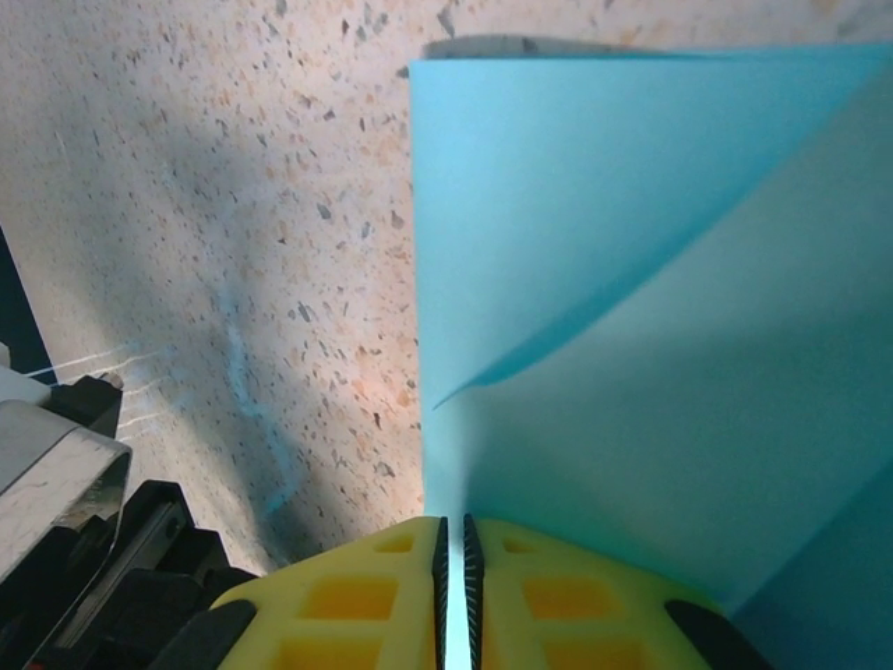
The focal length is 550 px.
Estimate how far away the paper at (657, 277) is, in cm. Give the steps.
Real size ≈ 5.8 cm
Edge pixels: (650, 58), (668, 574)
Apparent size = √((668 - 650)² + (574 - 58)²) = 516 px
Depth = focal length × real size / apparent size = 550 × 5.8 / 516 = 6.2 cm
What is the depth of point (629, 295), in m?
0.06
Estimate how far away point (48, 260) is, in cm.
35.8
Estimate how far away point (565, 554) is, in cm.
7.3
